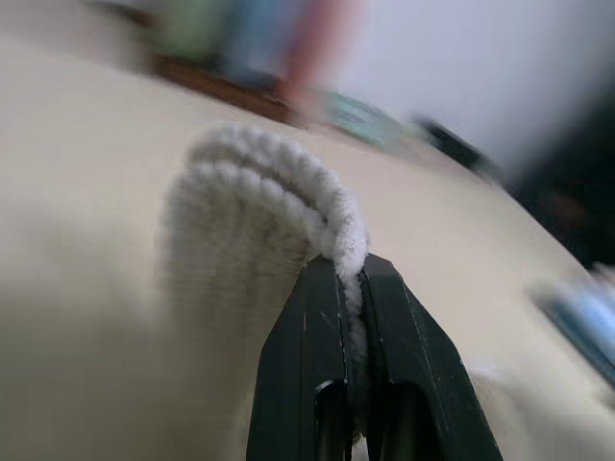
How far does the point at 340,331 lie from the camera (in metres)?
0.06

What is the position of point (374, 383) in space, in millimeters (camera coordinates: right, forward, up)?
(11, 63, -25)

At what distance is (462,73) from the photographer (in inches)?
30.65

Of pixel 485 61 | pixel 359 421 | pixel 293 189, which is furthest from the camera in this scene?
pixel 485 61

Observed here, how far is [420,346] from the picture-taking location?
0.06 metres

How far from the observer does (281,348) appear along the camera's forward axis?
0.06 meters

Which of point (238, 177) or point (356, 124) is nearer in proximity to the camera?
point (238, 177)

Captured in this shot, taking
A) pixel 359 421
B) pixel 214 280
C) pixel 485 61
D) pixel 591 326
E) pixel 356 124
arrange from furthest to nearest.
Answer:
pixel 485 61 > pixel 356 124 > pixel 591 326 > pixel 214 280 > pixel 359 421

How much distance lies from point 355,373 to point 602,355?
47.5cm

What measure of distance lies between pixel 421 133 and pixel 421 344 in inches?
32.68

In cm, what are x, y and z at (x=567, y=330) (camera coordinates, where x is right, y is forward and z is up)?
(30.1, 43.7, -11.4)

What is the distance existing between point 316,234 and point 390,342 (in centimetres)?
3.3

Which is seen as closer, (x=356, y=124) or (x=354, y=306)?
(x=354, y=306)

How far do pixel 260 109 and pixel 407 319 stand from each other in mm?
448

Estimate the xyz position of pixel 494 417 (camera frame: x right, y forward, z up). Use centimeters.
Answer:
(13.1, 26.5, -13.0)

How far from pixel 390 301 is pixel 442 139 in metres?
0.82

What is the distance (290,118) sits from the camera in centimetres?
49.3

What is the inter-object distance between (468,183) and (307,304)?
0.77 meters

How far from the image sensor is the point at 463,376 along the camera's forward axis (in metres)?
0.06

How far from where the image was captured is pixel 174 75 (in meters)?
0.42

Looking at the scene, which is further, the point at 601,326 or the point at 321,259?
the point at 601,326

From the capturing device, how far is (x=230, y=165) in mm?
99

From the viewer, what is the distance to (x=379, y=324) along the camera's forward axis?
2.57 inches
